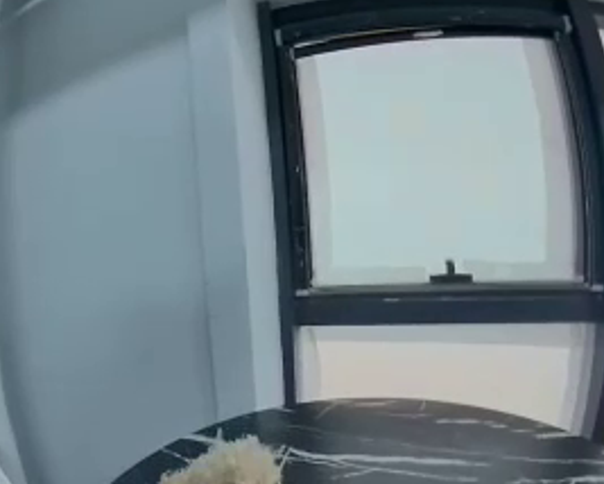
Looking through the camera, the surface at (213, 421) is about 67 cm away.
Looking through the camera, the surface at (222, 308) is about 67 cm away.
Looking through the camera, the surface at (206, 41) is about 71 cm away.
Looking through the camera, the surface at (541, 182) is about 93 cm away.
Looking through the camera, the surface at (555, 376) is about 86 cm away.
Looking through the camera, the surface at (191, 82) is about 71 cm away.
